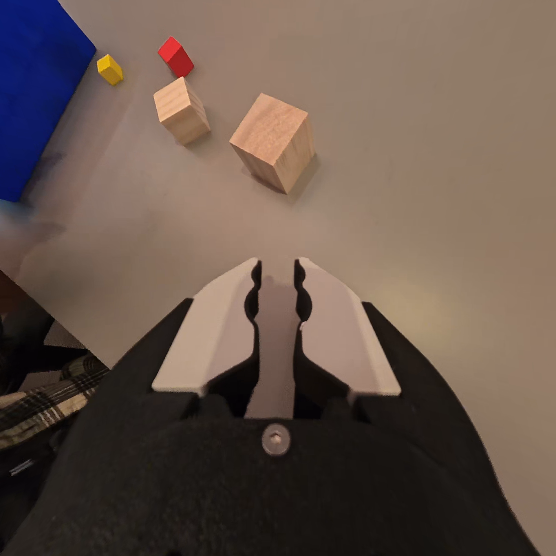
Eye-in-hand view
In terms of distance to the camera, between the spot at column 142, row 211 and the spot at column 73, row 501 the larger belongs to the spot at column 142, row 211.
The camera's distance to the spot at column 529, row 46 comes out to 19.4 centimetres.
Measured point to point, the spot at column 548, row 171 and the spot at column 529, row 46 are 11.1 centimetres apart.
